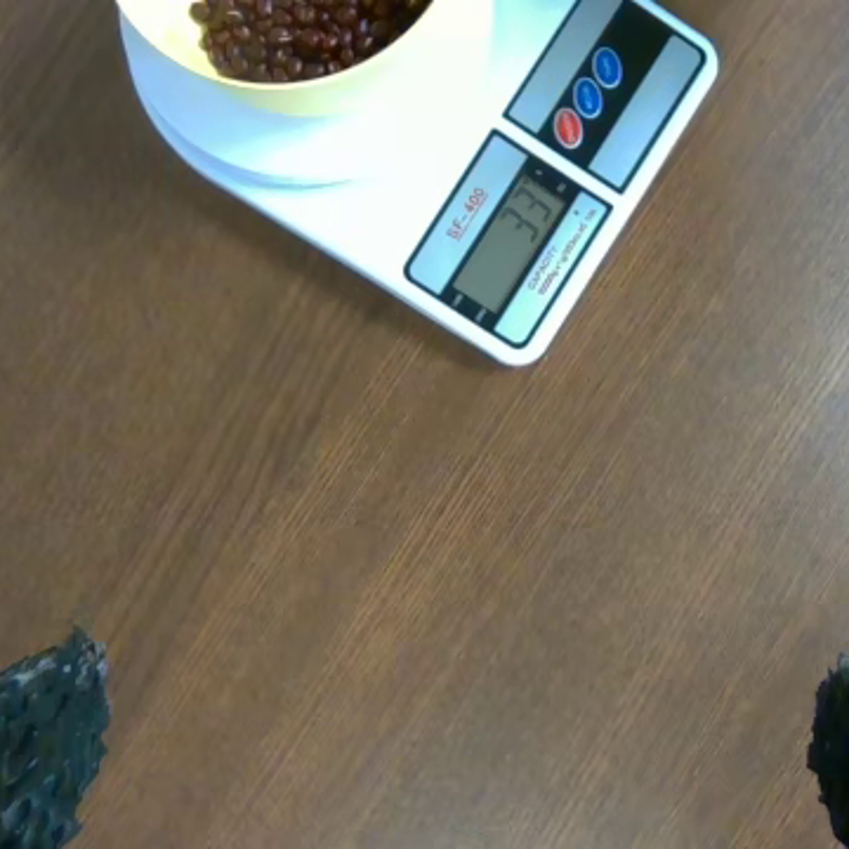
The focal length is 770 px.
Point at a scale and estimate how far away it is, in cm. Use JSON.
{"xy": [463, 196], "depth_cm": 29.4}
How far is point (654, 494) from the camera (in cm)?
30.4
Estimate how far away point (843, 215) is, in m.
0.31
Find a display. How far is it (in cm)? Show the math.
Pixel: (531, 211)
Opposite edges: (472, 301), (546, 188)
Size in the image = sqrt((546 - 472)^2 + (301 - 188)^2) = 135 px
Physical size: about 5.2 cm
Distance from the camera = focal length * physical size / size in the image = 770 * 5.2 / 135 = 29.7 cm
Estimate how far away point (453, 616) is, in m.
0.30
